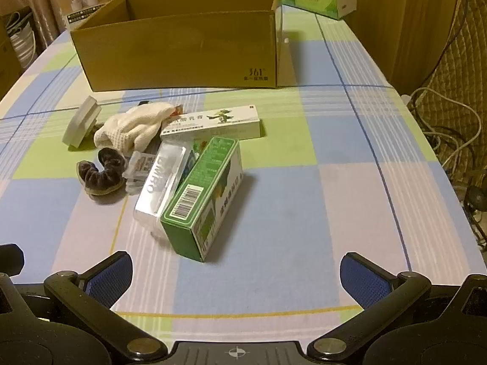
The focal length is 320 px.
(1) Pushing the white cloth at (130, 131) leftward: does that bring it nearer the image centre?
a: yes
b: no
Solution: b
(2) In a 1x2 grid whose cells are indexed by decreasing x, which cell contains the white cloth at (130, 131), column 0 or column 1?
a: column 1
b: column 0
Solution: a
